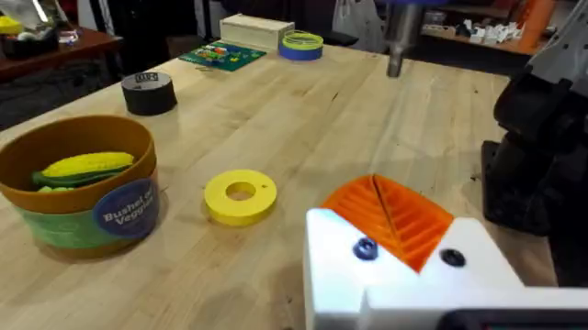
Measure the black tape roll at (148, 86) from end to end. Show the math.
Real size ≈ 8.1 cm
Edge pixels: (126, 99), (173, 87)
Size in the image = √((173 - 126)² + (99 - 87)²) = 49 px
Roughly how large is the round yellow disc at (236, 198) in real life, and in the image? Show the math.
Real size ≈ 8.3 cm
Edge pixels: (205, 198), (275, 198)
Size in the image = 275 - 205 = 70 px
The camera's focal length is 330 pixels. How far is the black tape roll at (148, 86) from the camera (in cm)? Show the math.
Distance from the camera = focal length · real size / size in the image = 330 · 8.1 / 49 = 54.6 cm
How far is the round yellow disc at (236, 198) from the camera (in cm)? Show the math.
Distance from the camera = focal length · real size / size in the image = 330 · 8.3 / 70 = 39.1 cm
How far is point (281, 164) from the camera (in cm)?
48.8
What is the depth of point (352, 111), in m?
0.637
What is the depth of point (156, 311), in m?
0.299
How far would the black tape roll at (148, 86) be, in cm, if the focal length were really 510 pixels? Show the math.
Distance from the camera = focal length · real size / size in the image = 510 · 8.1 / 49 = 84.3 cm
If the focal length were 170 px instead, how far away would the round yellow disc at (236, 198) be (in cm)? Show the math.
Distance from the camera = focal length · real size / size in the image = 170 · 8.3 / 70 = 20.2 cm
